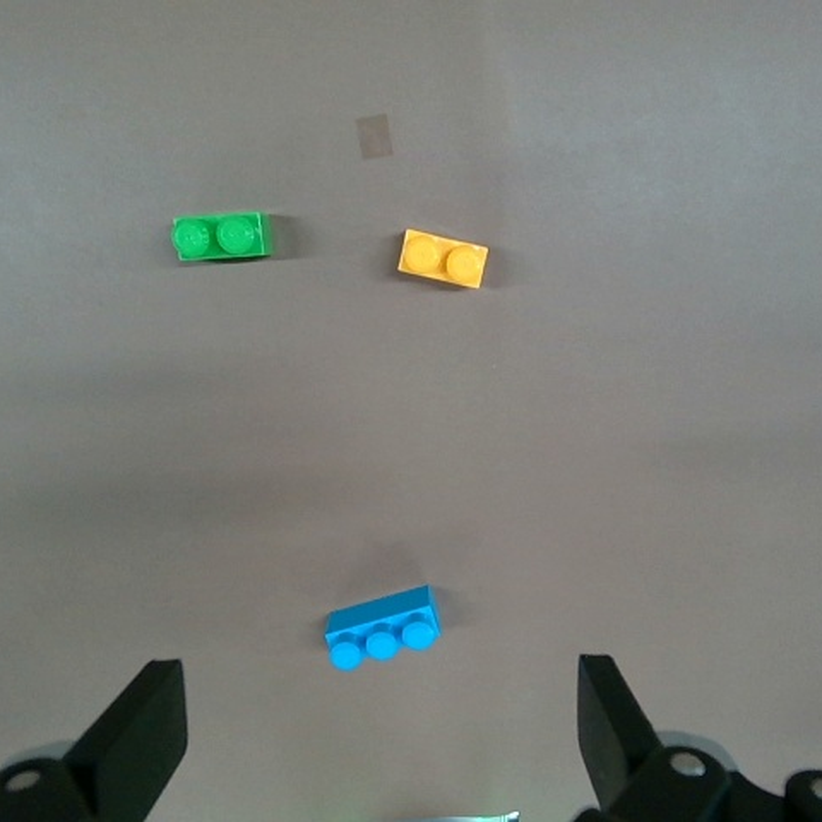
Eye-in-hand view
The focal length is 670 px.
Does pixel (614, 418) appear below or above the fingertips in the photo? above
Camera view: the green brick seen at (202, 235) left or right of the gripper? left
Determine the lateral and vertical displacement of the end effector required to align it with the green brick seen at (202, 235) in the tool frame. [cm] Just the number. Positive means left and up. +14.8, +16.4
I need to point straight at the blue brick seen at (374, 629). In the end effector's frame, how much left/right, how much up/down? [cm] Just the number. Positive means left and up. +3.5, -15.2
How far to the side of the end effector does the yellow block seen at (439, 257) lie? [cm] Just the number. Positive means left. -1.9
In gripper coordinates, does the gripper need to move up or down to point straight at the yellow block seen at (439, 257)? up
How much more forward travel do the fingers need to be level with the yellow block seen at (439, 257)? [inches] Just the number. 13.2
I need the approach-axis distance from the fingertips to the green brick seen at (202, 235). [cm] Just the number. 31.9
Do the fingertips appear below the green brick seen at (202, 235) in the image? yes
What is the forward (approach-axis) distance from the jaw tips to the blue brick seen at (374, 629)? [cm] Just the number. 38.8
